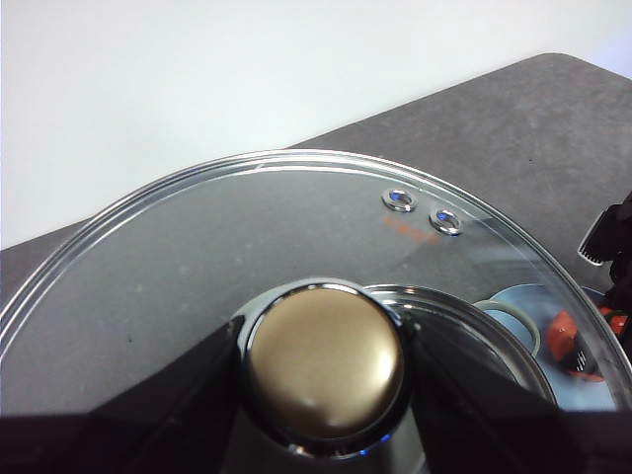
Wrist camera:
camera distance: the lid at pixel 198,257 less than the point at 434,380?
Nope.
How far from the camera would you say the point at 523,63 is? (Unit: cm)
About 108.1cm.
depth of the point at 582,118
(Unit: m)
Roughly 0.885m from the viewpoint.
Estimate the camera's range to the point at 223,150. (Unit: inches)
I'd say 32.0in.
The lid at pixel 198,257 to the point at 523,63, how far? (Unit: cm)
Roughly 112.2cm in a straight line.
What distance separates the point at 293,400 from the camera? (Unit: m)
Its depth is about 0.099m.
